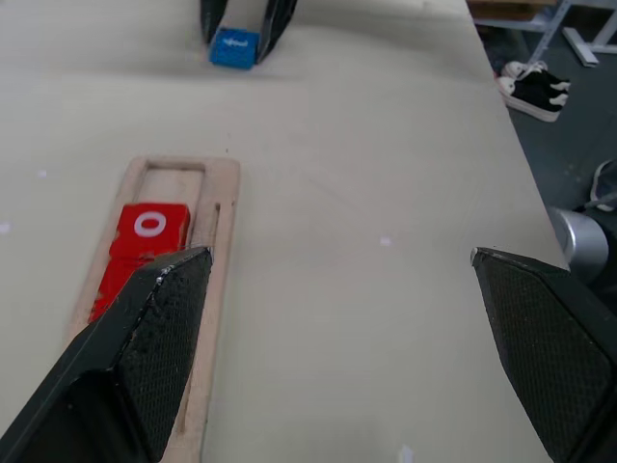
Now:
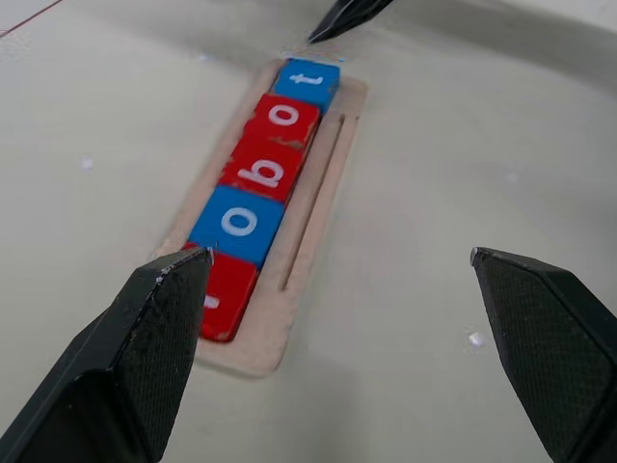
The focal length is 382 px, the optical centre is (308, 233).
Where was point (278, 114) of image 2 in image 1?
[143, 224]
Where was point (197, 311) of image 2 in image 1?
on the gripper
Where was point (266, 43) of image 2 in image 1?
[122, 143]
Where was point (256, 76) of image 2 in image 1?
[116, 185]
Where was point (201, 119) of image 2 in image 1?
[59, 253]
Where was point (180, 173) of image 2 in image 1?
[42, 326]
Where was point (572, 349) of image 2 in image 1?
on the gripper
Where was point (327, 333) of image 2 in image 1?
out of view
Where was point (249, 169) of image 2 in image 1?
hidden
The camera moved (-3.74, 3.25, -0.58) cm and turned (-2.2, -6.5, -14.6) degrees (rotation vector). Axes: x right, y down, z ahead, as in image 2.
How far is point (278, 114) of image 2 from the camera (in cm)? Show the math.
In image 1: (143, 224)
Lens distortion: small
With the camera's turn undone = (143, 224) rotated by (2.2, 6.5, 14.6) degrees = (200, 176)
Shift in x = 200 - 278 = -78 px
Pixels from centre = 200 - 308 = -108 px
Depth = (focal length * move right - pixels from centre * move ahead) / shift = (382 * (-3.74) - (-108) * (-0.58)) / (-78) = (-1428.68 - 62.64) / (-78) = -1491.32 / (-78) = 19.1 cm
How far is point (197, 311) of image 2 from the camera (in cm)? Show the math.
In image 1: it moves with the camera, so can't triangulate
Estimated depth: about 9.0 cm
